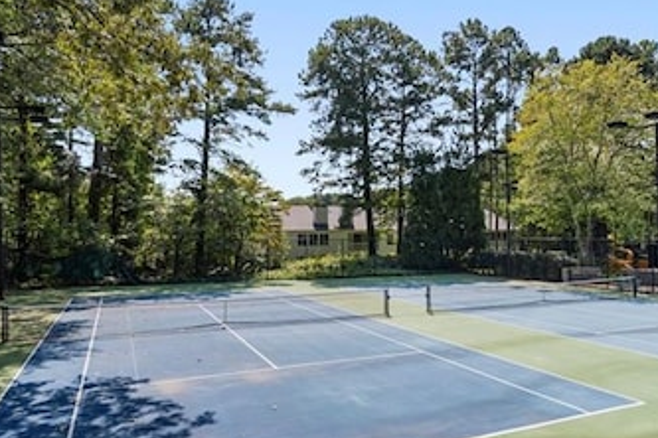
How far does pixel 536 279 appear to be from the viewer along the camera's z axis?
29035 millimetres

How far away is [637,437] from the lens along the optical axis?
6.58 meters

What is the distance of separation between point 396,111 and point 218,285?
58.9 feet

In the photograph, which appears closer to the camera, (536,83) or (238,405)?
(238,405)

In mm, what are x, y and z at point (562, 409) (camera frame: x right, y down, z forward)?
(3413, 2783, 7703)

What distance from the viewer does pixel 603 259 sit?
1173 inches

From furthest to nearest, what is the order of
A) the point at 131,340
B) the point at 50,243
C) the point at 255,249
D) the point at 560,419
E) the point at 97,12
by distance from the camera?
the point at 255,249 → the point at 50,243 → the point at 131,340 → the point at 97,12 → the point at 560,419

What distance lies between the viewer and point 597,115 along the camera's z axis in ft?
90.3

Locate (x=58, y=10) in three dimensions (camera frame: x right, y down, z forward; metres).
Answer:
(-5.19, -4.00, 11.02)

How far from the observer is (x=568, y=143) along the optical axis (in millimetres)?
27886

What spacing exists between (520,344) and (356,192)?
27.0m

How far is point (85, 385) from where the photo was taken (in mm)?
9628

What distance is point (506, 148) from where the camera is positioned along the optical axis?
31.5 meters

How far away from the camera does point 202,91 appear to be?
11.5m

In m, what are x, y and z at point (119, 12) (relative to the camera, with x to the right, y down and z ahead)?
(-3.65, -3.61, 9.98)

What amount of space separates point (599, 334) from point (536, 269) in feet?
54.2

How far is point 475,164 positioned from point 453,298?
18961mm

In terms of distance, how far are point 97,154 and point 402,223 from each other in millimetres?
19956

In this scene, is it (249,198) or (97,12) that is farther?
(249,198)

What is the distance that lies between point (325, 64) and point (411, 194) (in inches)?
427

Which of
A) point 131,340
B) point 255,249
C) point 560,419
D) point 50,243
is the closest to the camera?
point 560,419

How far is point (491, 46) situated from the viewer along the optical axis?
40.0 metres

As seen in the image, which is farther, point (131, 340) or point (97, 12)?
point (131, 340)
